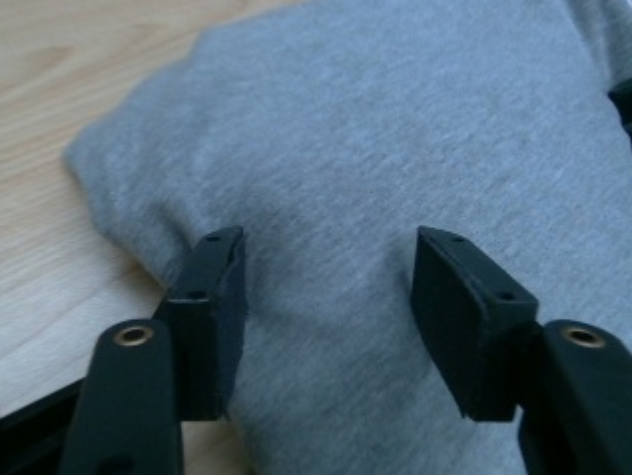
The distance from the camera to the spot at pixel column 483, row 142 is 12.6 cm.
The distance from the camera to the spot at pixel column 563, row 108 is 15.1 cm.
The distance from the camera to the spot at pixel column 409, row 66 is 14.4 cm.
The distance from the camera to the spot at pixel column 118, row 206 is 10.4 cm.
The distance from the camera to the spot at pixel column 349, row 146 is 11.4 cm.
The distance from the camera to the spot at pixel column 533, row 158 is 12.9 cm.
